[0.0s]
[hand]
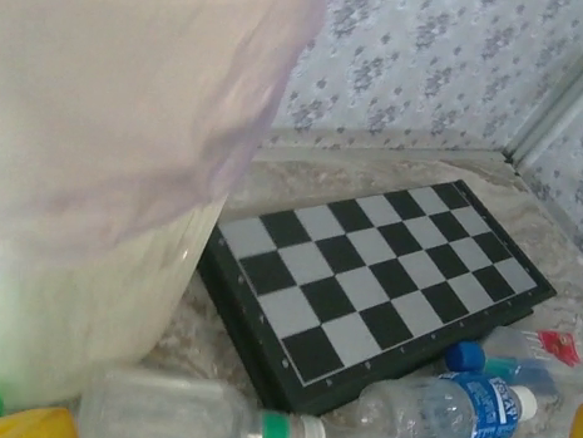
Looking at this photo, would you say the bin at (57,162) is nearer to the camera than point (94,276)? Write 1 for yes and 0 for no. 1
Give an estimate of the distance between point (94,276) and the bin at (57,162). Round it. 8 centimeters
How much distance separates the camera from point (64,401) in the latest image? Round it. 33 centimeters
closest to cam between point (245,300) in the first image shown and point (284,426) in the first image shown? point (284,426) in the first image shown
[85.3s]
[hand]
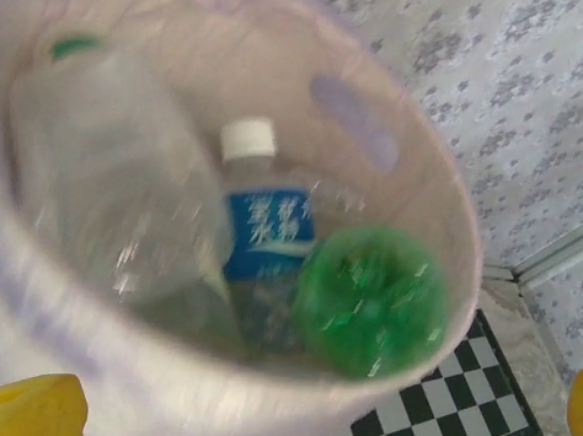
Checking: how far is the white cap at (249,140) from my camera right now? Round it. 28 centimeters
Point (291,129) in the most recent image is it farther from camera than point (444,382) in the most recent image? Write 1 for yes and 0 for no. 0
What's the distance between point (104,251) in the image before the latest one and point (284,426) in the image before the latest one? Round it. 19 centimeters
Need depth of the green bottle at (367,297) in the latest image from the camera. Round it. 18 centimeters
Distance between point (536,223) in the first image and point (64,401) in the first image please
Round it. 63 centimeters
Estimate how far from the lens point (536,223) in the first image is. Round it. 69 centimeters
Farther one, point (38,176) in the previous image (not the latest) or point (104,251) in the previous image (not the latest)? point (104,251) in the previous image (not the latest)
